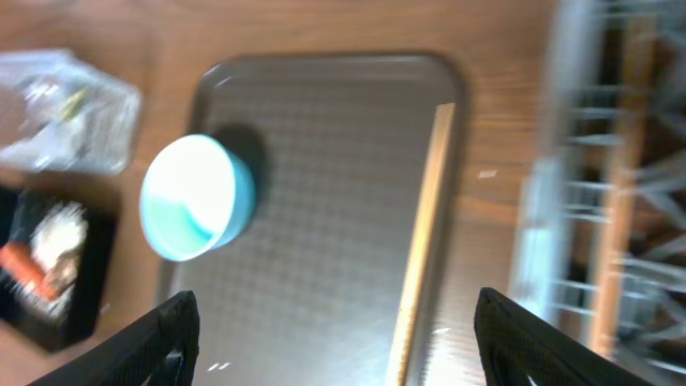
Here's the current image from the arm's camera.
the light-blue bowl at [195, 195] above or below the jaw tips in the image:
Above.
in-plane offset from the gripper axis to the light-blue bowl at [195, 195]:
Left: 0.167 m, then down: 0.098 m.
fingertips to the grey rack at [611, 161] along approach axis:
0.145 m.
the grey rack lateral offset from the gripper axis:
Right: 0.178 m.
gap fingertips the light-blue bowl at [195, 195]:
0.346 m.
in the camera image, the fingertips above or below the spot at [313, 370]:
Above.
